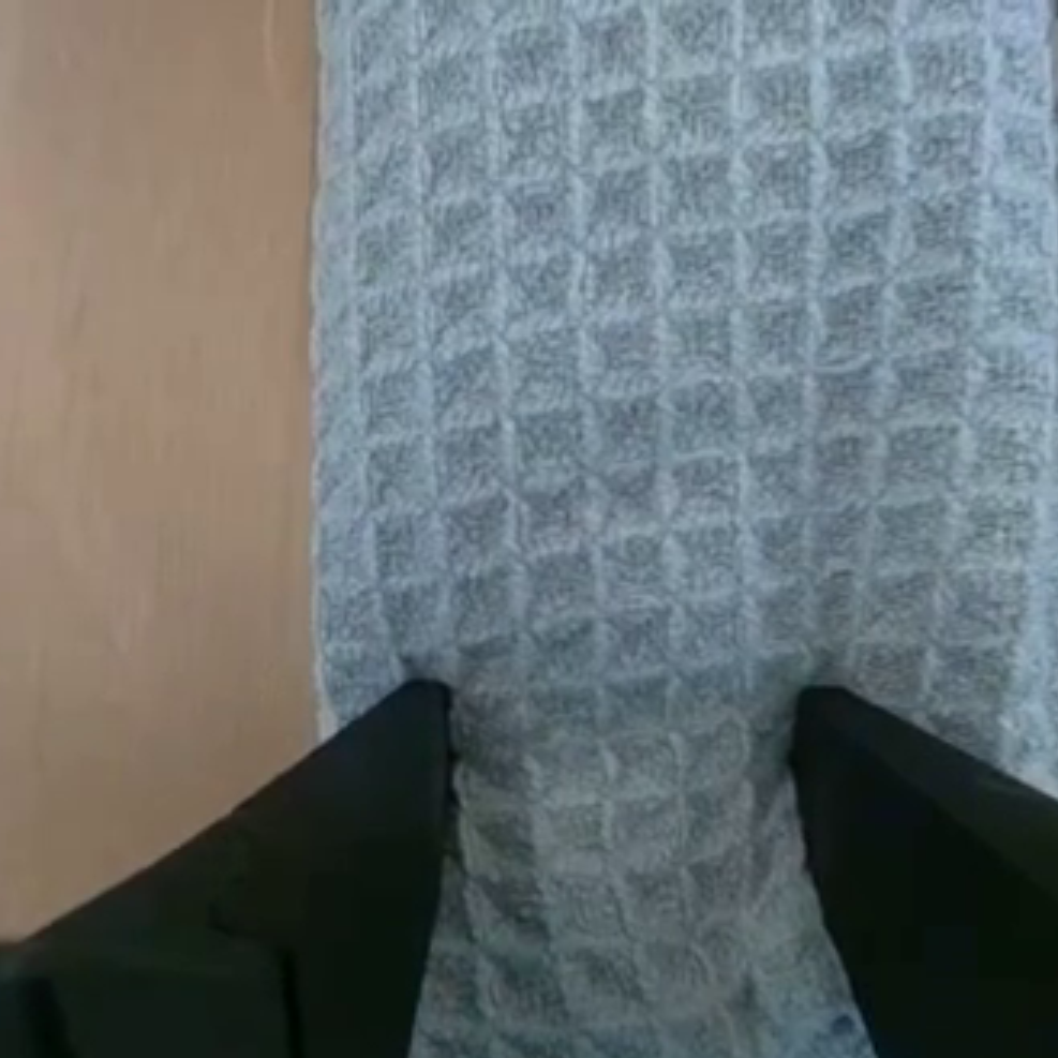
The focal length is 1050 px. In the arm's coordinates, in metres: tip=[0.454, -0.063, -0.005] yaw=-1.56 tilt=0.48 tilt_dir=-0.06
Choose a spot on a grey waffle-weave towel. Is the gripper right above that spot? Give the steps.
Grey waffle-weave towel: at (776, 419)
Going straight down, the gripper lands at: (616, 759)
Gap right in the picture ≈ 0.015 m
Gap up in the picture ≈ 0.035 m
Picture right, in the arm's axes = (cos(yaw), sin(yaw)) = (cos(-1.56), sin(-1.56)) = (0.011, -1.000)
Picture up, in the arm's axes = (-sin(yaw), cos(yaw)) = (1.000, 0.011)
Move = gap right · picture right + gap up · picture up = 0.015 · (0.011, -1.000) + 0.035 · (1.000, 0.011) = (0.035, -0.015) m
Target = tip + move = (0.454, -0.063) + (0.035, -0.015) = (0.489, -0.078) m
Length of the move = √(0.035² + (-0.015)²) = 0.038 m
Lined up (within 0.02 m)? 0.038 ≥ 0.02, so no
